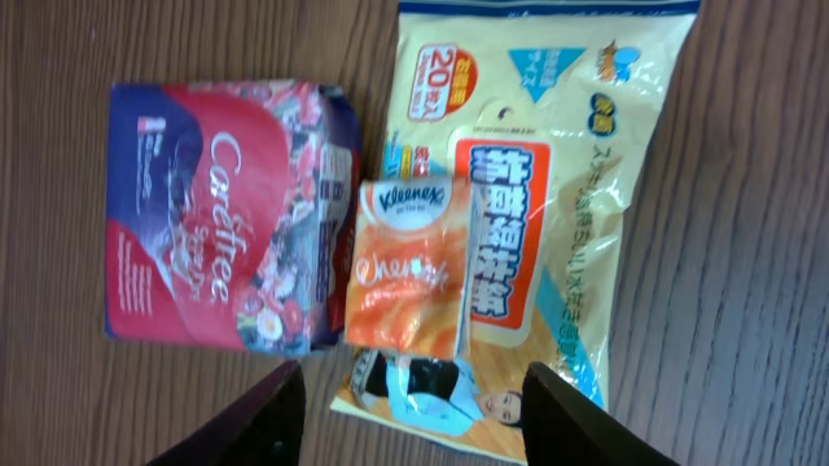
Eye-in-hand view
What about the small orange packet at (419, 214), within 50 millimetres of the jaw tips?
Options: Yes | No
No
